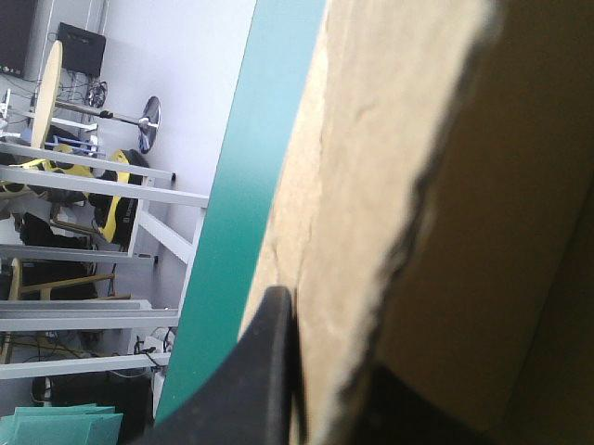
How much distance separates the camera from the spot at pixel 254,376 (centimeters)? 7.6 centimeters
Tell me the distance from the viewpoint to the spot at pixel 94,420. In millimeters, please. 1625 millimeters
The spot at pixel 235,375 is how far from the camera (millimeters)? 77 millimeters
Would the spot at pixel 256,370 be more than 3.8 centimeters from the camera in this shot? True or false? True
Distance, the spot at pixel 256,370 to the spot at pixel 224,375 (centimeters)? 0.5 centimeters
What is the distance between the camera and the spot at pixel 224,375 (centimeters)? 7.7 centimeters
